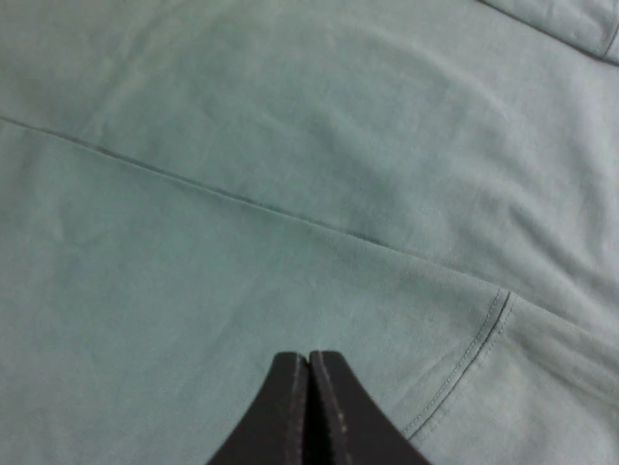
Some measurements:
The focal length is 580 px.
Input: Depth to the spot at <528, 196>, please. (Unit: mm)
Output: 273 mm.
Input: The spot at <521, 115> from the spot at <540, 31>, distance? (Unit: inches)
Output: 2.0 in.
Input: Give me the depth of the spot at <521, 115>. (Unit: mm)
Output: 288 mm.
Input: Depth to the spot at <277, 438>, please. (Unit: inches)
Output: 3.2 in.
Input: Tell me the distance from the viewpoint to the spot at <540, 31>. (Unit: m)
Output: 0.305 m.
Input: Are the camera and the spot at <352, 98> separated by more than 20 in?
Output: No.
